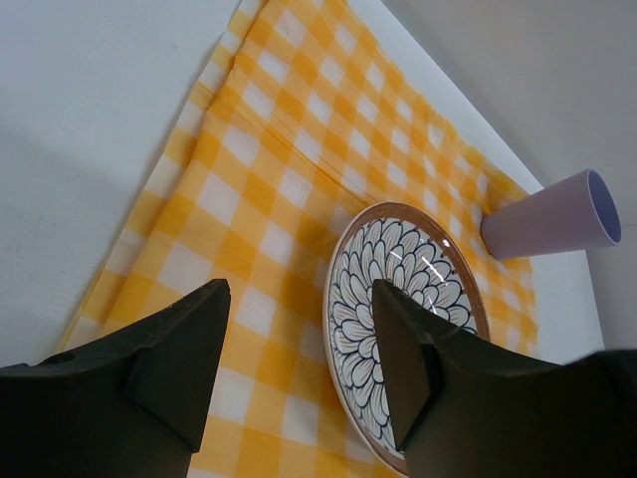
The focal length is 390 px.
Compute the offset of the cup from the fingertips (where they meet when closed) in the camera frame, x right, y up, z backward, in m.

(0.269, 0.048, -0.255)

